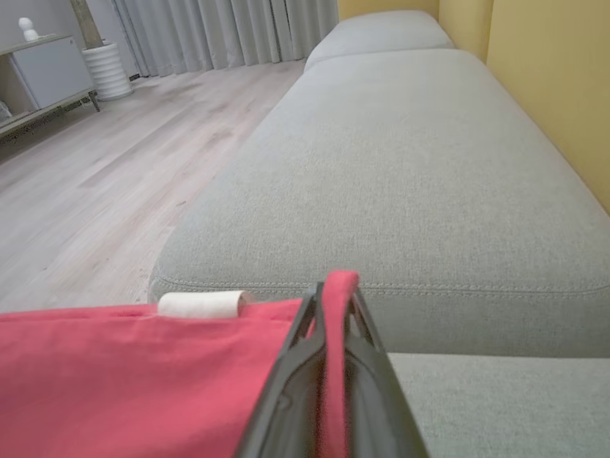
Question: Give the depth of point column 502, row 286 relative to the camera. Answer in inches. Answer in JSON.
Answer: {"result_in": 12.6}

Question: Give the depth of point column 408, row 50 relative to the camera. Answer in inches. Answer in JSON.
Answer: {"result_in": 44.2}

Question: Give the depth of point column 390, row 268 relative to the camera. Answer in inches. Answer in JSON.
Answer: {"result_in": 13.8}

